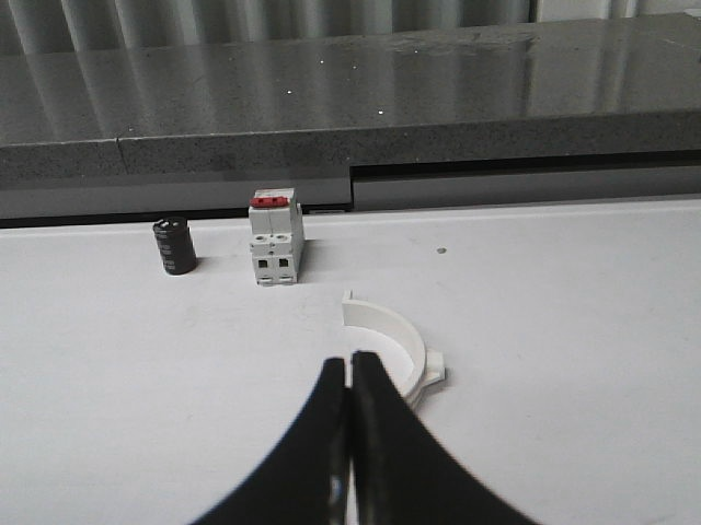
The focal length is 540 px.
Give the along-axis distance from the fingertip plane to the black cylinder.

Approx. 345 millimeters.

Is the black cylinder further left than the gripper is? Write 1 for yes and 0 for no.

1

